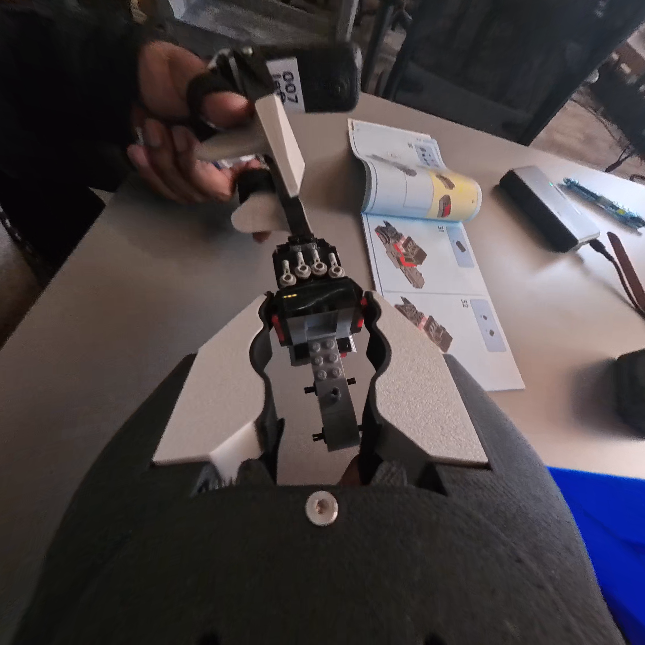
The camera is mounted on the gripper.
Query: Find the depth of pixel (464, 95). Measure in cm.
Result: About 78.1cm.
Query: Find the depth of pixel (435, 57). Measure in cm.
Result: 71.6cm or so.
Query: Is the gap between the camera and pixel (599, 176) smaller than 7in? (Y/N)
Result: N
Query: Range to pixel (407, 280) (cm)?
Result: 26.7cm.
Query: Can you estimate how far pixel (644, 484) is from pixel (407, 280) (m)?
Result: It's about 0.195m.
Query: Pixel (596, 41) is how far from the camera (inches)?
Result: 23.8in or so.
